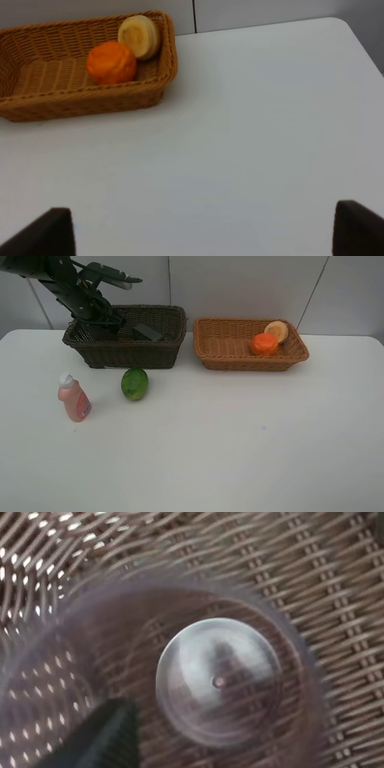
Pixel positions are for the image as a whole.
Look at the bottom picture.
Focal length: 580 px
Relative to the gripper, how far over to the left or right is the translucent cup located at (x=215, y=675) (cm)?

1.5 left

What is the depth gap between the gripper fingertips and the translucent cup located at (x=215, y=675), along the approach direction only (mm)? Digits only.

80

